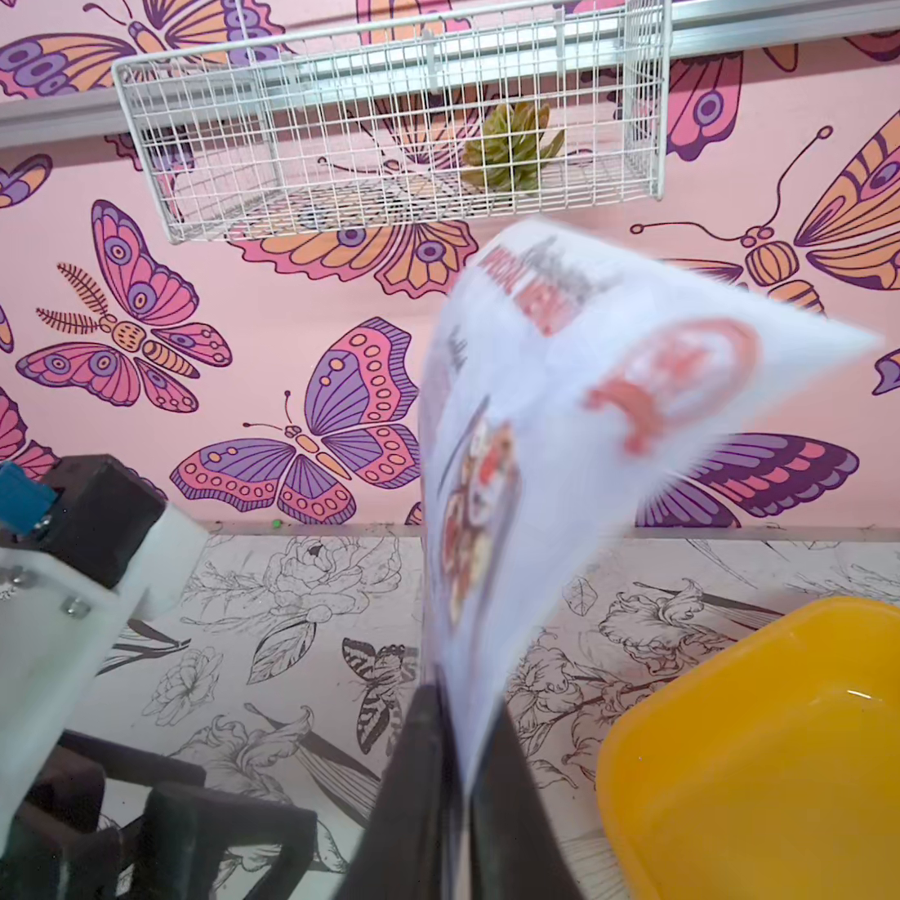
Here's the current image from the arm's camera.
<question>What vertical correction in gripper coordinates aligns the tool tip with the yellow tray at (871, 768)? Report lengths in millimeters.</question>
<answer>down 255</answer>
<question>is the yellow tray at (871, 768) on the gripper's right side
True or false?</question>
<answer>true</answer>
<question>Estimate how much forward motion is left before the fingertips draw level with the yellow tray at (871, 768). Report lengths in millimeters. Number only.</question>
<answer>151</answer>
